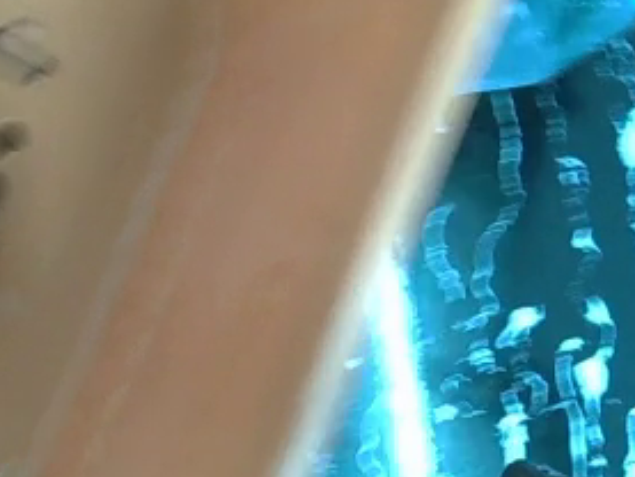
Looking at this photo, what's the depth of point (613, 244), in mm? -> 423 mm
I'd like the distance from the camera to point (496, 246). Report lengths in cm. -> 39.6 cm
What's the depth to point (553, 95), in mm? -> 409 mm
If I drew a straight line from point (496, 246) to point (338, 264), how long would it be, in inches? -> 8.7 in
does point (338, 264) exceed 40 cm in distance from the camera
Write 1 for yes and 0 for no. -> 0
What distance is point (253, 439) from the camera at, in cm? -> 18.6 cm
